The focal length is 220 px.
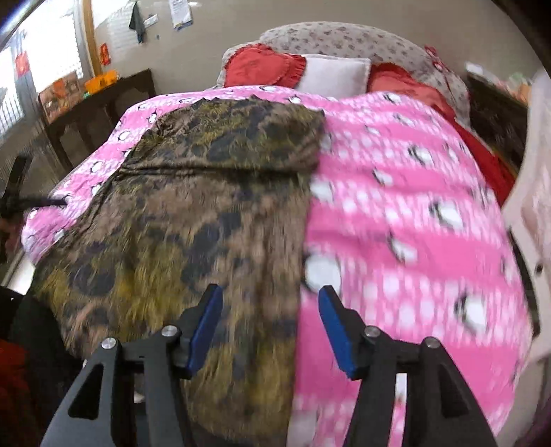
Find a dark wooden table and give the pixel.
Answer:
(102, 102)

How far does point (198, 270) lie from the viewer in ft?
0.721

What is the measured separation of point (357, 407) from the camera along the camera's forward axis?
42 millimetres

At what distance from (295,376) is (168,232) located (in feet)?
0.749

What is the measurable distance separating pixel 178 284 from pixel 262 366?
0.398 feet

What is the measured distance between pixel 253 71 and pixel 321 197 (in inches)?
32.81

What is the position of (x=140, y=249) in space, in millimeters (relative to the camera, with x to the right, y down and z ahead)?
(-175, 32, 240)

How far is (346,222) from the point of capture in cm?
26.5

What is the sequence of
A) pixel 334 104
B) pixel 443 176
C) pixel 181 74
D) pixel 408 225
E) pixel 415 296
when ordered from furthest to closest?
pixel 181 74
pixel 334 104
pixel 443 176
pixel 408 225
pixel 415 296

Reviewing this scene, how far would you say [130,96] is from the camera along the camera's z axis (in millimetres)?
1333

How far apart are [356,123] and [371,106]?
0.128m

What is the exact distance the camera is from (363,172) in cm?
32.7

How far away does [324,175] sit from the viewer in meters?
0.331

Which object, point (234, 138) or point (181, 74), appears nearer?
point (234, 138)

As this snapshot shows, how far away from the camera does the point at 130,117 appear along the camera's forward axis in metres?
0.538

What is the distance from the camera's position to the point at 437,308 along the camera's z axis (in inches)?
6.59

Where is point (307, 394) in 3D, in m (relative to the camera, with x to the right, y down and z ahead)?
(0.028, 0.144, 0.139)

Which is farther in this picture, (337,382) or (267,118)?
(267,118)
